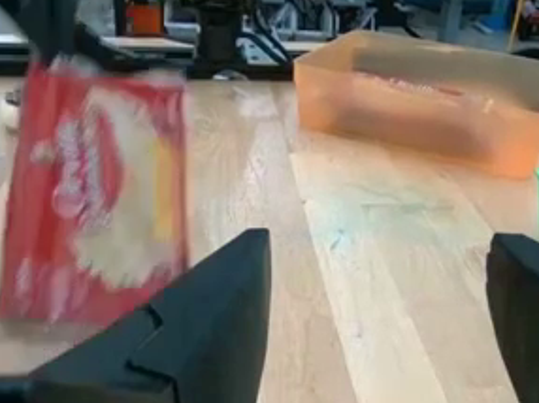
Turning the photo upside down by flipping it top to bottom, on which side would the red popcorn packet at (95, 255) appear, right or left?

left

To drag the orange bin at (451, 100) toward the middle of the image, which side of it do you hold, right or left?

left

